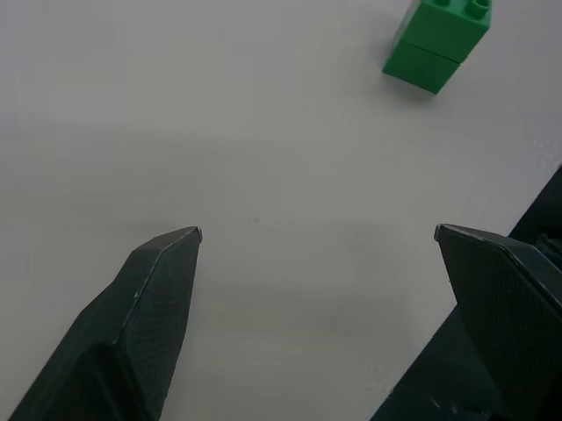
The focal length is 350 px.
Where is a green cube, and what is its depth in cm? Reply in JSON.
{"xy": [424, 69], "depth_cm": 15.5}
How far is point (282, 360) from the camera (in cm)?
9.5
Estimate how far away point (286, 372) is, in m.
0.09
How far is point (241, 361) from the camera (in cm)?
9.1
